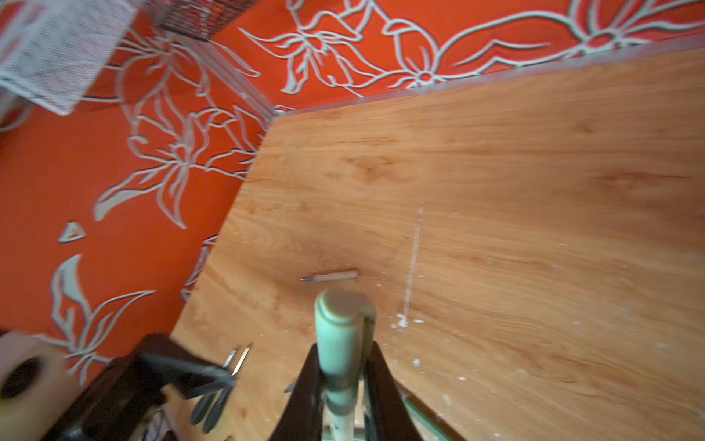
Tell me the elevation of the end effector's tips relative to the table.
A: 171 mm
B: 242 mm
B
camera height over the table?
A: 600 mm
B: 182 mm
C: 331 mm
C
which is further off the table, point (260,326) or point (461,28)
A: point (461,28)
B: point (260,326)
A
